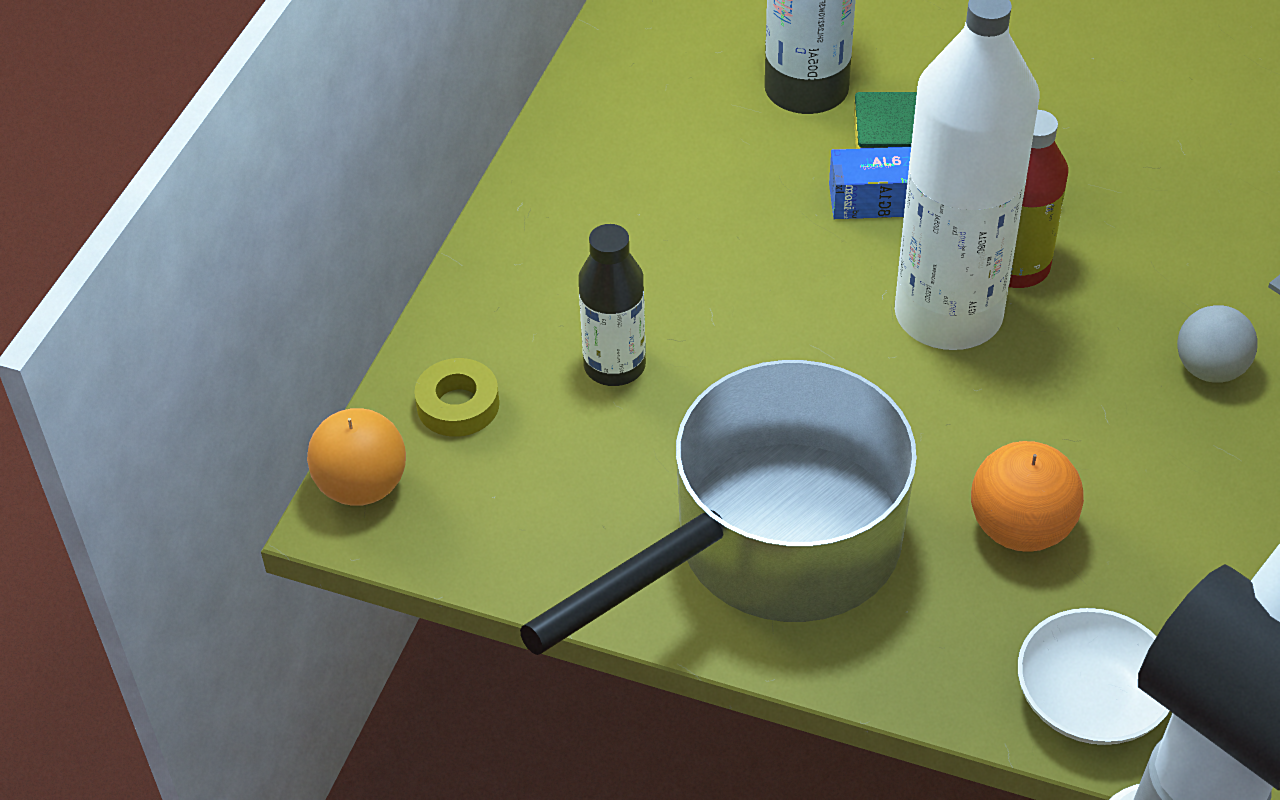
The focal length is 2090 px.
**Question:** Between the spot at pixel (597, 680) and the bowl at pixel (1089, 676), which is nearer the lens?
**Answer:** bowl at pixel (1089, 676)

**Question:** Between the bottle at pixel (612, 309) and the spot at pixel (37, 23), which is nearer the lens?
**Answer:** bottle at pixel (612, 309)

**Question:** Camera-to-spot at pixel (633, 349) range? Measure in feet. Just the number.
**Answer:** 5.3

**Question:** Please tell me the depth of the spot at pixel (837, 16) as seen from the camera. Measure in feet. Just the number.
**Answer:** 5.8

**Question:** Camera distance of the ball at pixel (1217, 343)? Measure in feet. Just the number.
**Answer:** 5.2

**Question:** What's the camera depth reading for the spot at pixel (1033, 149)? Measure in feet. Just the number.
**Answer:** 5.3

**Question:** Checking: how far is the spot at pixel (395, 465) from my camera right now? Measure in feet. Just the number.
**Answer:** 5.1

